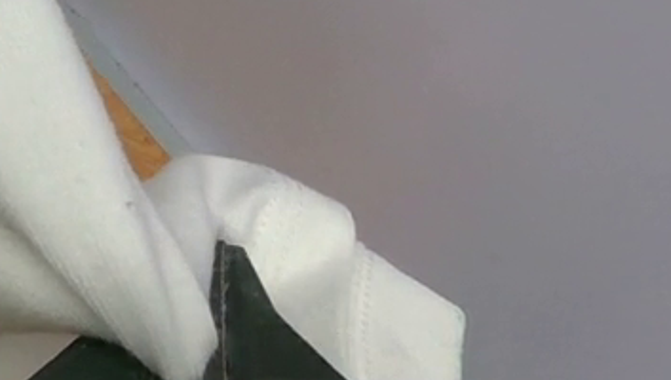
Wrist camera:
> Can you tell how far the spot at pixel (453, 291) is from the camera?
63.7 cm
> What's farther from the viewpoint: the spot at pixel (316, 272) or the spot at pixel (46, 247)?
The spot at pixel (316, 272)
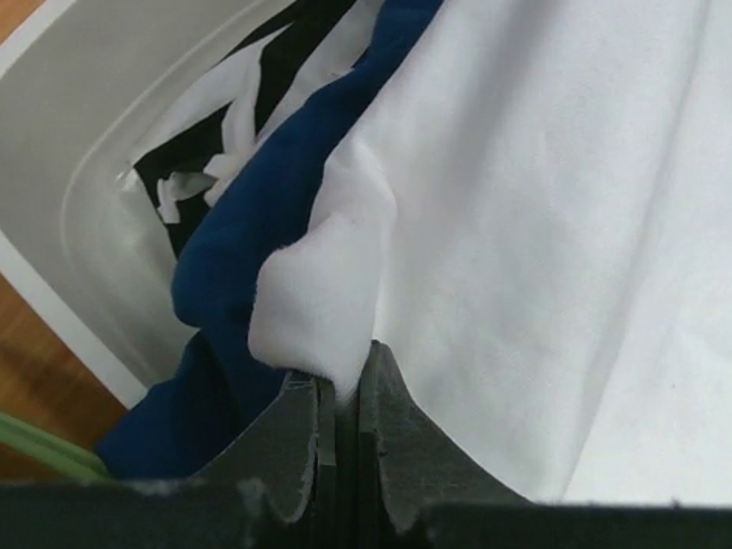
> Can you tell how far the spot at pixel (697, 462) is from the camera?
19.9 cm
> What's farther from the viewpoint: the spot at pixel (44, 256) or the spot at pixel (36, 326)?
The spot at pixel (36, 326)
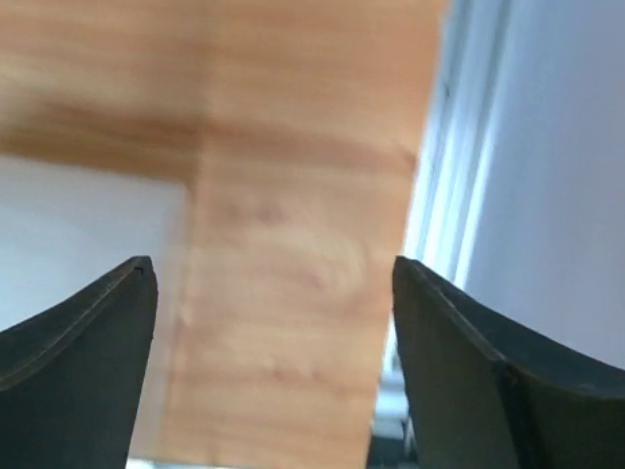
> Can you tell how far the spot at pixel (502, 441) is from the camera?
7.9 cm
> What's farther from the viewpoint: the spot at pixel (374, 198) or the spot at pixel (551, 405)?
The spot at pixel (374, 198)
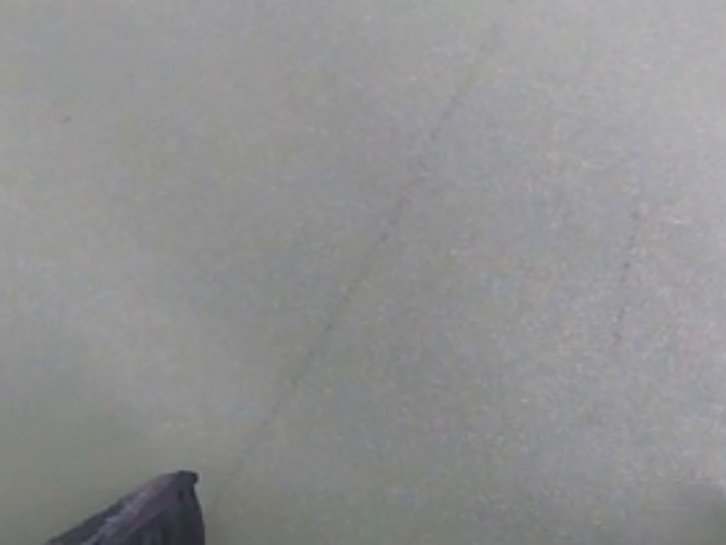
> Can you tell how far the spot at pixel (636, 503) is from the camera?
15.6 cm
